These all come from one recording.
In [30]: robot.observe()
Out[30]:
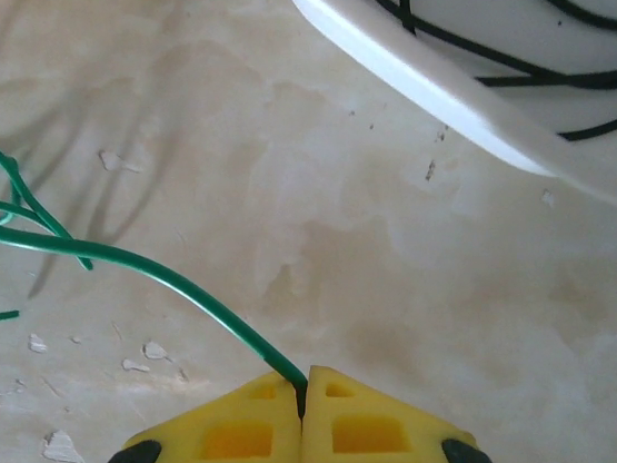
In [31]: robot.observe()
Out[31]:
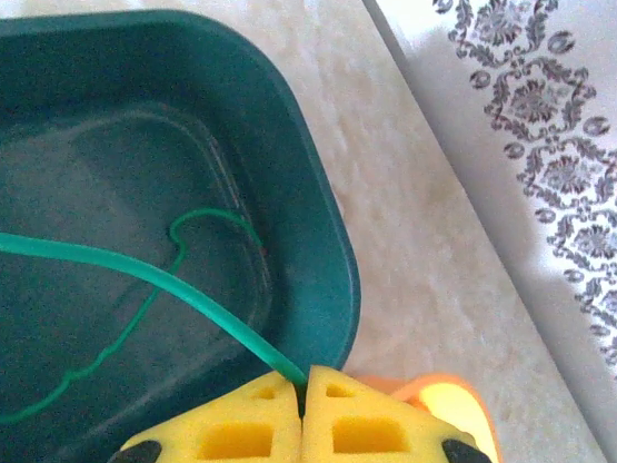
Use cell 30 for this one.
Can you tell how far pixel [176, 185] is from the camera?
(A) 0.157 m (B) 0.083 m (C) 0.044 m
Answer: A
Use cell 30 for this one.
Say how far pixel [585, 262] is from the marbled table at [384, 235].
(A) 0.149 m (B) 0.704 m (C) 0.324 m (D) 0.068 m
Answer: D
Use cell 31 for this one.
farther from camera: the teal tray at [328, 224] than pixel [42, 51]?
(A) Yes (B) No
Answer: A
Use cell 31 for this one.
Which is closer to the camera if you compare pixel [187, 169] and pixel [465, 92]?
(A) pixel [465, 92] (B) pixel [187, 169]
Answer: B
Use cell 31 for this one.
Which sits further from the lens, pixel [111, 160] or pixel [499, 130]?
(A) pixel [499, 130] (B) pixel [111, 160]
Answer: A
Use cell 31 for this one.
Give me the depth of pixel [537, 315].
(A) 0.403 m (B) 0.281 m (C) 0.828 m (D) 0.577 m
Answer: A
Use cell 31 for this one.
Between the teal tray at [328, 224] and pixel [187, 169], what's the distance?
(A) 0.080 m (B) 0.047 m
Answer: A
